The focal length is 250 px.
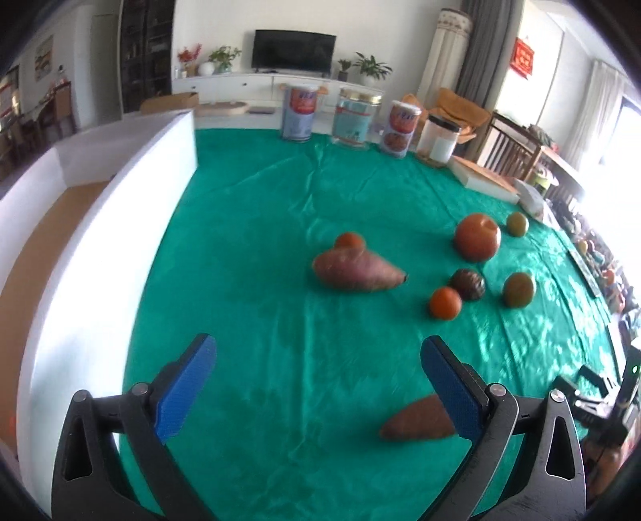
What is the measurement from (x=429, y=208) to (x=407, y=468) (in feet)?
1.17

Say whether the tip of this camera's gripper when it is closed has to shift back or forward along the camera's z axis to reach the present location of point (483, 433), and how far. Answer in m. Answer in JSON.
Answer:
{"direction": "back", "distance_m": 0.086}

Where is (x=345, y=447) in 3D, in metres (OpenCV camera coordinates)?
(0.020, 0.131, 0.143)

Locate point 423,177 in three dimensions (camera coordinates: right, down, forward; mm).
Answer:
(212, -177, 442)

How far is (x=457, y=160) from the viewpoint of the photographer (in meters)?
0.49

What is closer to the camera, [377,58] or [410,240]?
[410,240]

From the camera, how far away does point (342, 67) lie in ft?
6.70

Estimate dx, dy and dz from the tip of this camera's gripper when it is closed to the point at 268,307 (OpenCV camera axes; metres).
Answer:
(-0.042, 0.002, 0.081)

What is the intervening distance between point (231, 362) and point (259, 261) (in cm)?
10.6

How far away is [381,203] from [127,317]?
1.121 ft

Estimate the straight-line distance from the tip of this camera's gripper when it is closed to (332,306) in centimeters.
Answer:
9.2

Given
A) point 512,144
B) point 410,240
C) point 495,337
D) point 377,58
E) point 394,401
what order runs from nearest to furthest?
point 394,401 < point 495,337 < point 410,240 < point 512,144 < point 377,58

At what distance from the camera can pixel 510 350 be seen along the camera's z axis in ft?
0.69

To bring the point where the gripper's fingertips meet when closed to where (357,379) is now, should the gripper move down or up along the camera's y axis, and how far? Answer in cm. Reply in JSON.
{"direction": "down", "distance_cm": 5.6}

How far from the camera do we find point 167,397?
62mm

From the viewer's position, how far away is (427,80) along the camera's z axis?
1.96 m

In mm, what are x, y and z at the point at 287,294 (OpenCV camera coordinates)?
(-28, 26, 223)

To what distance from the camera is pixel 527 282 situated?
0.23 meters

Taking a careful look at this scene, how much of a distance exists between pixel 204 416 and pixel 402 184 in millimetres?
429

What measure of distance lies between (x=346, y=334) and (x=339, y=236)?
3.90 inches

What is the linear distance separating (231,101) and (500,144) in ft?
9.08

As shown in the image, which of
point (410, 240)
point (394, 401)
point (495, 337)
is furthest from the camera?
point (410, 240)

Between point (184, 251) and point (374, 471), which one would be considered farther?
point (184, 251)

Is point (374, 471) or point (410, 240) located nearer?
point (374, 471)

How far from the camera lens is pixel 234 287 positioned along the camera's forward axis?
21.8 cm

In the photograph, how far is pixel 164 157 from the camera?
0.22 metres

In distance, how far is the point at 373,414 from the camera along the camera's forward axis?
0.16m
